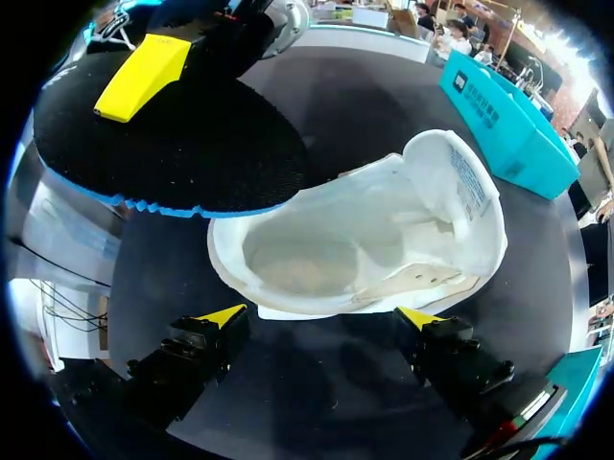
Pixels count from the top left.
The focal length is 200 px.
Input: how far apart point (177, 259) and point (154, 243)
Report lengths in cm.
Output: Approx. 5.5 centimetres.
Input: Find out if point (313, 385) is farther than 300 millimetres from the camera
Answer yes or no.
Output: No.
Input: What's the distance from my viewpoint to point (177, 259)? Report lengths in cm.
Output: Approx. 20.4 centimetres.
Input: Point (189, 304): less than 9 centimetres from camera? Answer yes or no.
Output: No.
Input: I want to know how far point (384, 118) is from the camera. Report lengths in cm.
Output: Approx. 30.0 centimetres.
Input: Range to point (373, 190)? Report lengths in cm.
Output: Approx. 13.3 centimetres.
